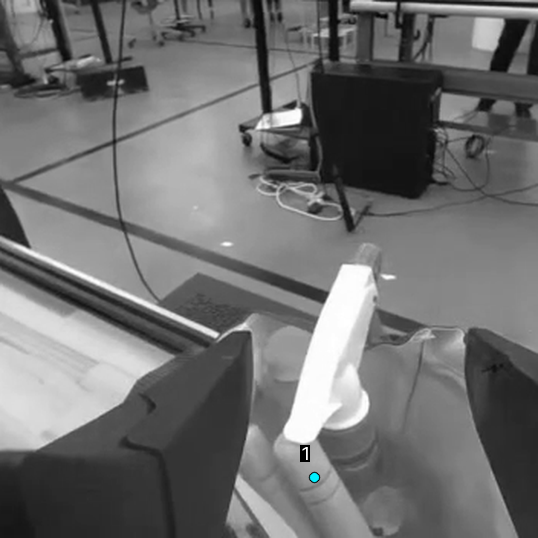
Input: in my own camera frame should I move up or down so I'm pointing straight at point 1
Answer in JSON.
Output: {"estimate": "down"}
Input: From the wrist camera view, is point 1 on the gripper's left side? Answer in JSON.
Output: {"estimate": true}
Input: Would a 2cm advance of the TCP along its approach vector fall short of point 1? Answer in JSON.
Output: {"estimate": true}
